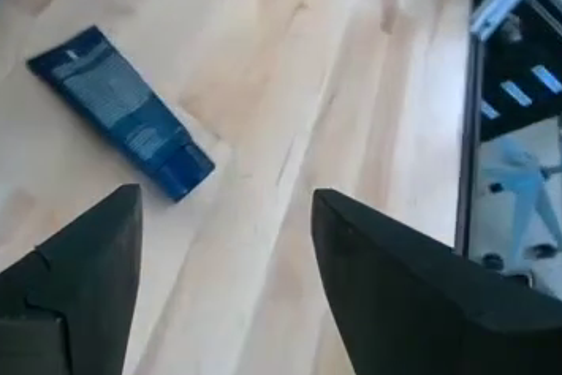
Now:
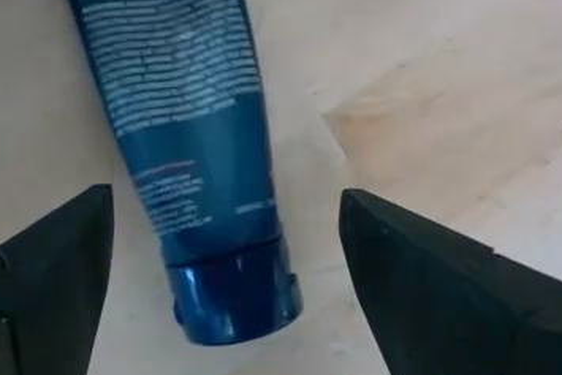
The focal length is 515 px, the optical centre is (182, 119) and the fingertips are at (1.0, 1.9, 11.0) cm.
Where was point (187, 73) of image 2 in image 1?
[123, 94]
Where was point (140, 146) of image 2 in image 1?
[121, 127]
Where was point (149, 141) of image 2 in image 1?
[124, 123]
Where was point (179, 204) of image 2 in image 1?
[151, 139]
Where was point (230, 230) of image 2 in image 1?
[178, 140]
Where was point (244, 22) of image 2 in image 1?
[132, 69]
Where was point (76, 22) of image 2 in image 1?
[61, 91]
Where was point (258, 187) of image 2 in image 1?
[176, 123]
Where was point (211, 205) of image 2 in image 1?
[164, 135]
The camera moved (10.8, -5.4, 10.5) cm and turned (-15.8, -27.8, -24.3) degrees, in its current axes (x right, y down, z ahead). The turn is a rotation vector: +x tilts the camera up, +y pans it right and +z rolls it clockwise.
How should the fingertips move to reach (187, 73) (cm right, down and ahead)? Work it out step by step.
Match in image 1: (123, 94)
Lens distortion: small
With the camera's turn undone = (123, 94) rotated by (15.8, 27.8, 24.3) degrees = (432, -27)
Disparity in x = 432 - 187 = 245 px
Pixels from centre = 432 - 182 = 250 px
Depth = (focal length × move right - pixels from centre × move ahead) / disparity = (515 × 10.8 - 250 × 10.5) / 245 = (5562 - 2625) / 245 = 2937 / 245 = 12.0 cm
Right of the camera = (x - centre x) × depth / focal length = (187 - 182) × 12.0 / 515 = 0.1 cm
Down from the camera = (y - centre y) × depth / focal length = (73 - 119) × 12.0 / 515 = -1.1 cm
Offset = (right, down, depth) - fingertips = (0.1, -1.1, 12.0) - (1.0, 1.9, 11.0) = (-0.9, -3.0, 1.0) cm
If I closed now, would that point be between the fingertips? no
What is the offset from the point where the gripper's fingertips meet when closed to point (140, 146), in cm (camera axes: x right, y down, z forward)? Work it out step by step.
Match in image 1: (121, 127)
Lens distortion: small
With the camera's turn undone = (121, 127) rotated by (15.8, 27.8, 24.3) degrees = (412, 8)
Disparity in x = 412 - 140 = 272 px
Pixels from centre = 412 - 182 = 230 px
Depth = (focal length × move right - pixels from centre × move ahead) / disparity = (515 × 10.8 - 230 × 10.5) / 272 = (5562 - 2415) / 272 = 3147 / 272 = 11.6 cm
Right of the camera = (x - centre x) × depth / focal length = (140 - 182) × 11.6 / 515 = -0.9 cm
Down from the camera = (y - centre y) × depth / focal length = (146 - 119) × 11.6 / 515 = 0.6 cm
Offset = (right, down, depth) - fingertips = (-0.9, 0.6, 11.6) - (1.0, 1.9, 11.0) = (-1.9, -1.3, 0.6) cm
If I closed now, would that point be between the fingertips? maybe
